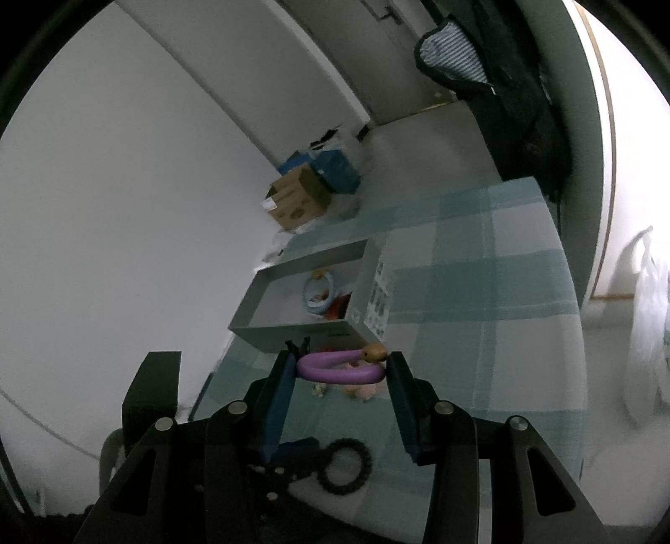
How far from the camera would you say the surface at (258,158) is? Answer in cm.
Somewhere near 121.8 cm.
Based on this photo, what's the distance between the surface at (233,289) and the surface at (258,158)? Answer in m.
The distance is about 0.722 m.
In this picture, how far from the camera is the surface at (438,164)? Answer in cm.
118.3 cm, roughly.
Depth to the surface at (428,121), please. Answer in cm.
It's roughly 167.5 cm from the lens.
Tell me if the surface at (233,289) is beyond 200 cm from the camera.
Nope.
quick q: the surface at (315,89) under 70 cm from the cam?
Nope.
